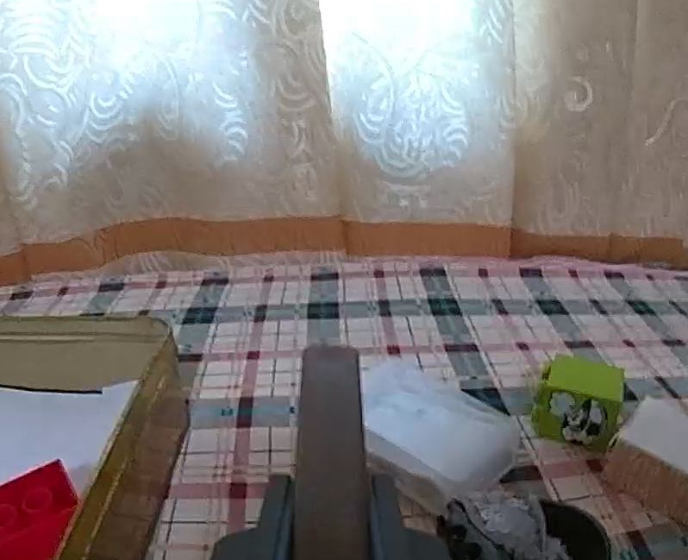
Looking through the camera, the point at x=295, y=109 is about 379mm away.
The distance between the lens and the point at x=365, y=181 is 419mm.
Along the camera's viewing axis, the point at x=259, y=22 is 342mm out.
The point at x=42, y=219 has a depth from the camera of 390mm.
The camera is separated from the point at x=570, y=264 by 438mm.
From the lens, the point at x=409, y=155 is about 405mm away.
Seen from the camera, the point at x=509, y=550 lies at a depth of 146mm.
